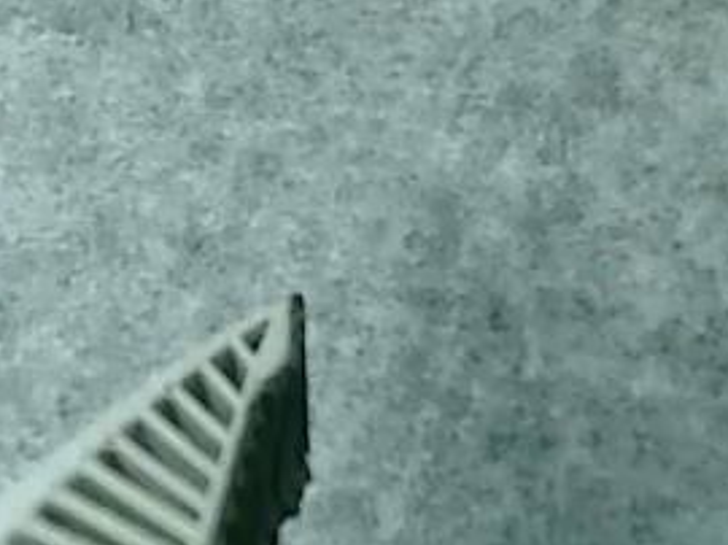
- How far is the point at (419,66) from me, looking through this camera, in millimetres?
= 154
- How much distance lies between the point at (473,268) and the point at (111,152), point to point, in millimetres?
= 50
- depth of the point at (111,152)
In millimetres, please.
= 159
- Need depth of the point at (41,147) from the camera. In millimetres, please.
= 161
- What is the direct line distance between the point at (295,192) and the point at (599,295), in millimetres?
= 40
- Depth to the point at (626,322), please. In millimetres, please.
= 145
